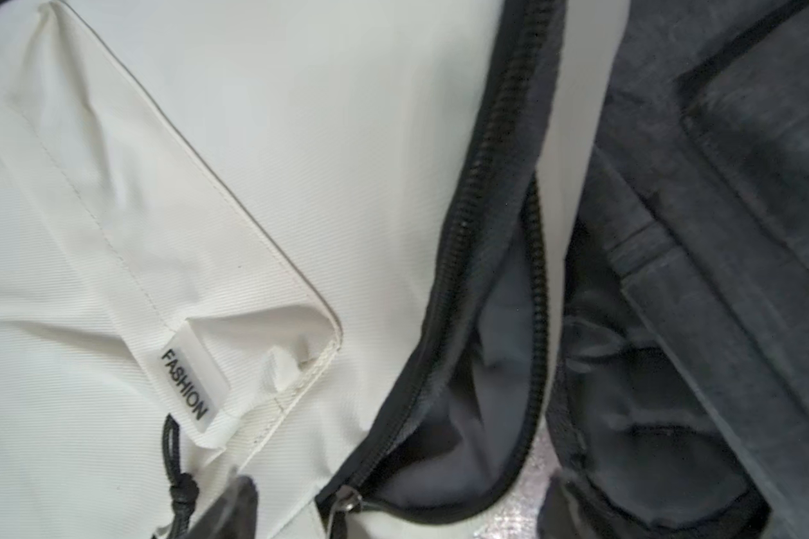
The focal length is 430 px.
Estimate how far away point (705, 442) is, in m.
0.138
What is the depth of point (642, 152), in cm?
13.6
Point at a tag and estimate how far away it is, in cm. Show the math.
Location: (190, 366)
Opposite edges: (171, 343), (216, 414)
Apparent size = sqrt((216 - 171)^2 + (414 - 343)^2) = 84 px
True size: about 3.1 cm
Distance from the camera = focal length * true size / apparent size = 430 * 3.1 / 84 = 15.9 cm
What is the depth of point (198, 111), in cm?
16.7
